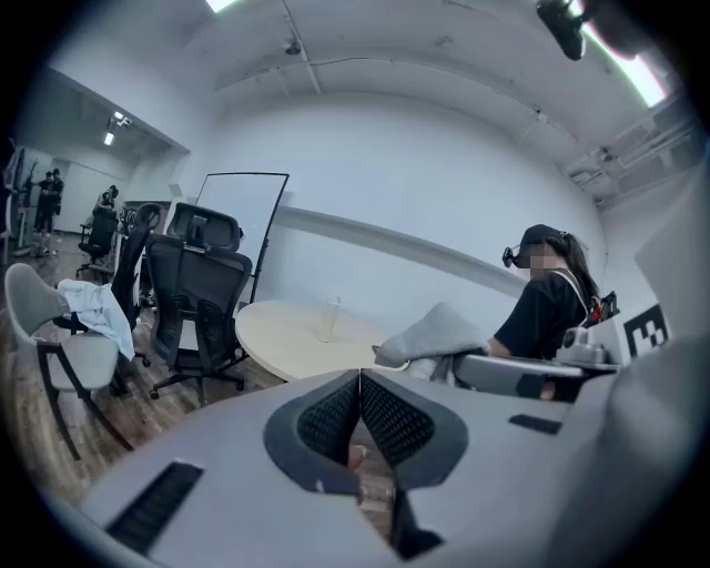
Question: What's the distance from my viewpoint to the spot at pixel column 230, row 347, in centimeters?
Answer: 83.1 centimeters.

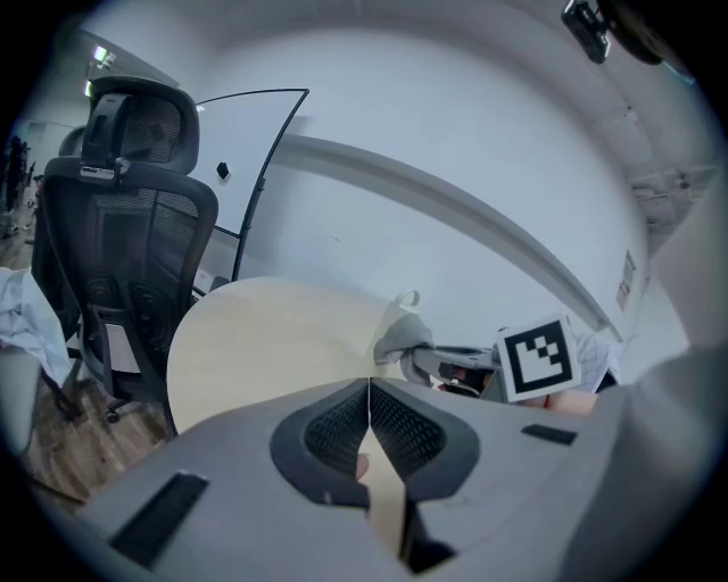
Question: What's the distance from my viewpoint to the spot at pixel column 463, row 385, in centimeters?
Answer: 16.3 centimeters.

